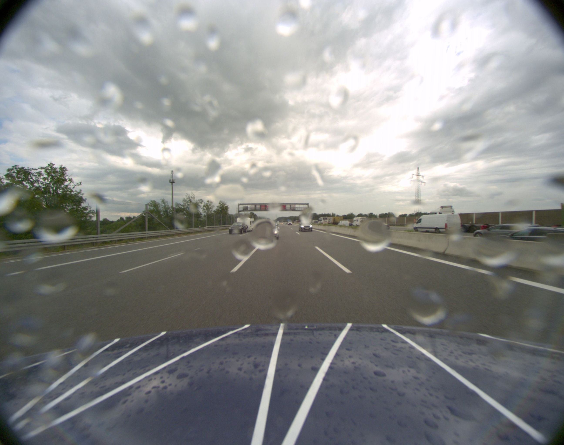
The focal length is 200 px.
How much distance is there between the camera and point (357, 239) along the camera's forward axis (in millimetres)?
16189

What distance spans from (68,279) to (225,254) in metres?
5.69

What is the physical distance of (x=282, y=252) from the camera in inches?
418

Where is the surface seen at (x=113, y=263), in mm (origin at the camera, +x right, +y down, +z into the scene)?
(-7688, 1749, 9003)

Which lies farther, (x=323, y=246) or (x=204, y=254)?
(x=323, y=246)

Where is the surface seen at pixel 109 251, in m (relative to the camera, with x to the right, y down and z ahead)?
(-11.72, 1.80, 13.39)

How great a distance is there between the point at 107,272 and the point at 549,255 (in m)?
13.6

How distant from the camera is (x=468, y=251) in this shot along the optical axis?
24.0 ft

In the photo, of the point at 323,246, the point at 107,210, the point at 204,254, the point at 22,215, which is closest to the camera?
the point at 204,254

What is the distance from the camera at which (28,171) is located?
2566 centimetres

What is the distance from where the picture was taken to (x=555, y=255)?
498cm

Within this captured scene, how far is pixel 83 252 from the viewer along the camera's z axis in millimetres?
13189

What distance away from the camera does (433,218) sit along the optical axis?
27.7 m

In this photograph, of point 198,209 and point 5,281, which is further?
point 198,209

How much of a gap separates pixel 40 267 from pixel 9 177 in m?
31.2

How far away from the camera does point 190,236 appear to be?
26468mm

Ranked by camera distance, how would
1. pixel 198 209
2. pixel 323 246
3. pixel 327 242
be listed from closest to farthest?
pixel 323 246, pixel 327 242, pixel 198 209

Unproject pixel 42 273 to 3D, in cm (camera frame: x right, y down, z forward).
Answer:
(-901, 182, 740)

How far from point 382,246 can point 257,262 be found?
322 inches

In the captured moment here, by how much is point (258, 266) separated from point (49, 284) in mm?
6252

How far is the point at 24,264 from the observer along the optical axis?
9.30 metres

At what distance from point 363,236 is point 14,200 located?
3612 cm

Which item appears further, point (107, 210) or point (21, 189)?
point (21, 189)
